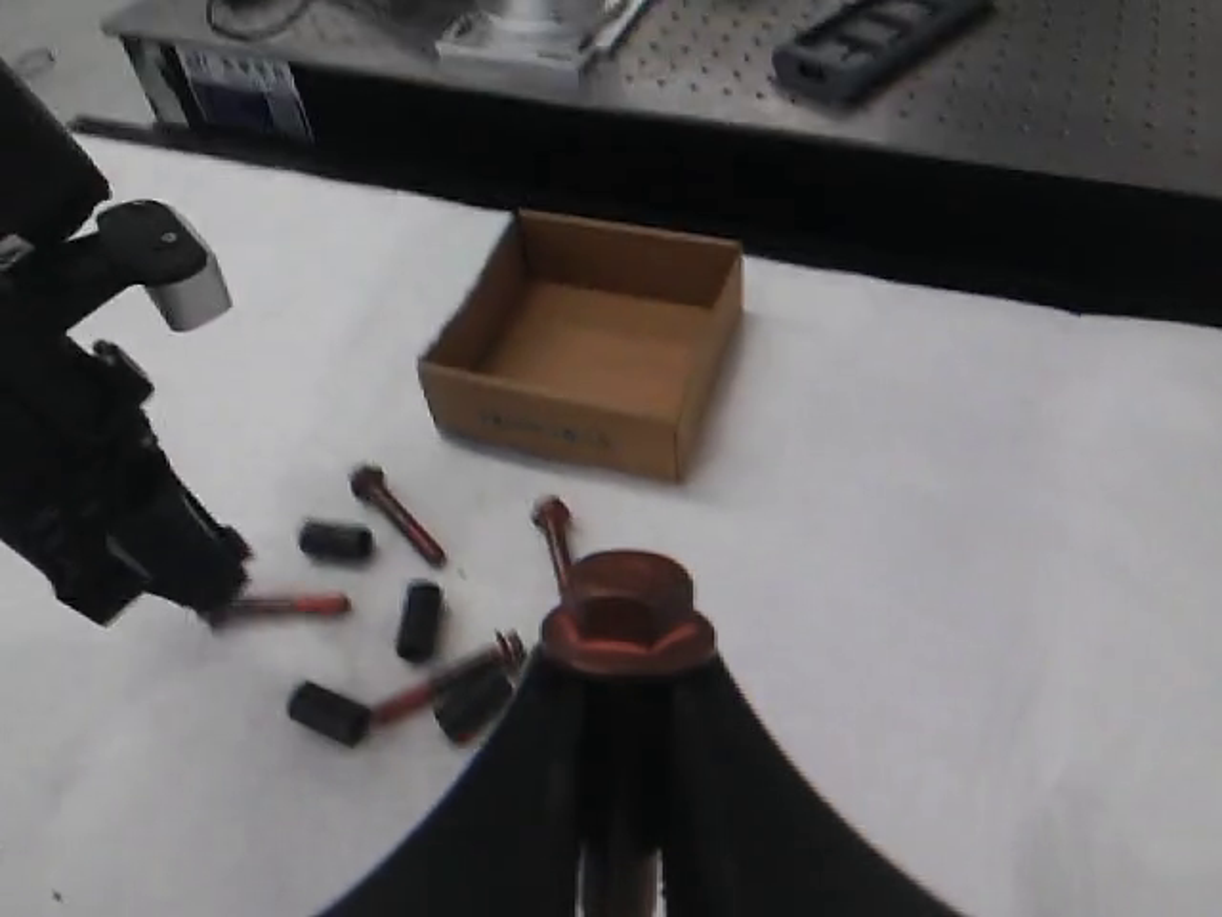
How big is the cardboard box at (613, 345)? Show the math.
True size ≈ 15.5 cm
Edge pixels: (454, 317), (719, 364)
Size in pixels = √((719 − 454)² + (364 − 317)²) = 269 px
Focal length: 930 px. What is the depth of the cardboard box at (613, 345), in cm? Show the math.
Depth = focal length × true size ÷ size in pixels = 930 × 15.5 ÷ 269 = 53.6 cm
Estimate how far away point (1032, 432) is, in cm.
51.0
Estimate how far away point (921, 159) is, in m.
0.602
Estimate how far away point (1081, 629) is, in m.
0.431
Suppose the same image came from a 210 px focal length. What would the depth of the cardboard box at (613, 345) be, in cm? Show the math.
Depth = focal length × true size ÷ size in pixels = 210 × 15.5 ÷ 269 = 12.1 cm
